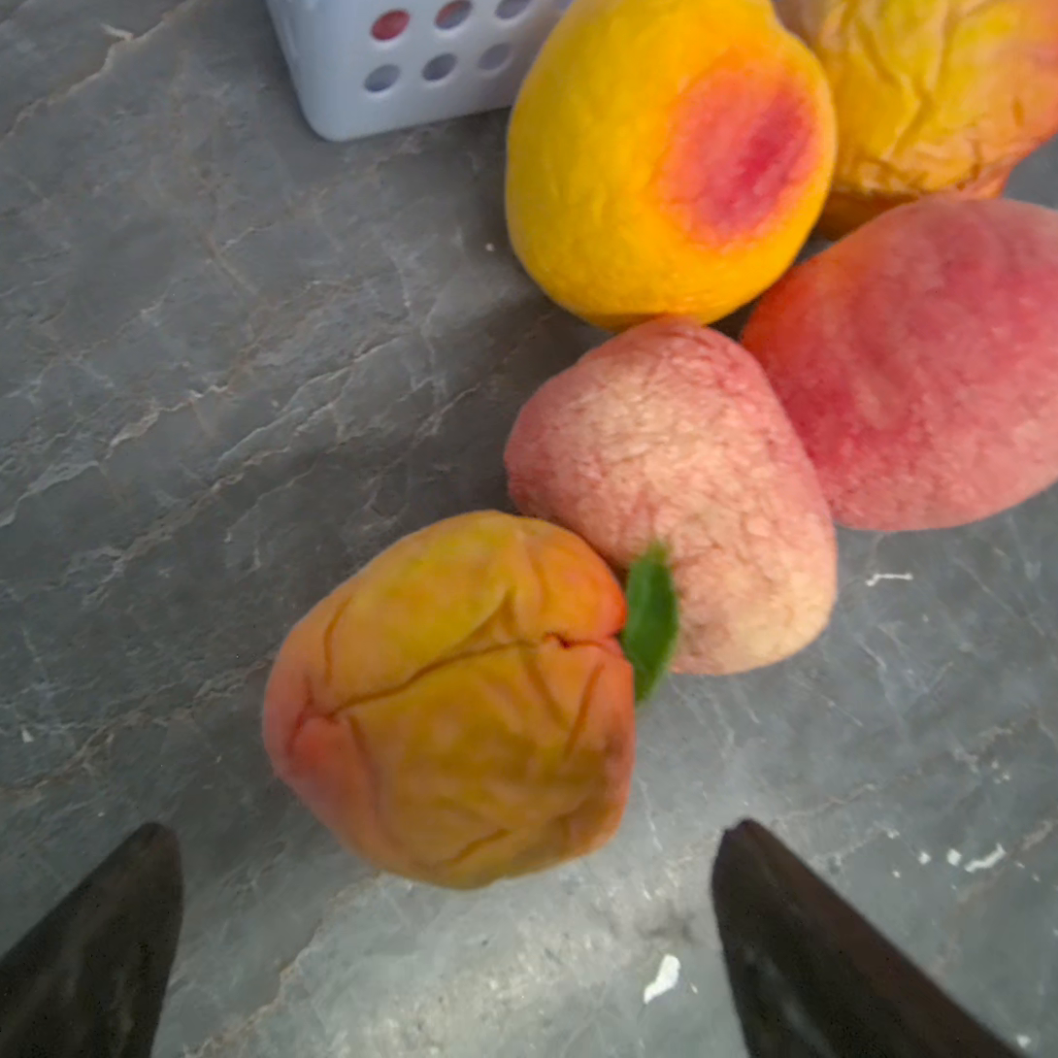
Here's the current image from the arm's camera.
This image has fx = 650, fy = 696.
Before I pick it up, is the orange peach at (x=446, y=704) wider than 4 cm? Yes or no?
yes
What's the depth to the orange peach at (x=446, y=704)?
10.5 cm
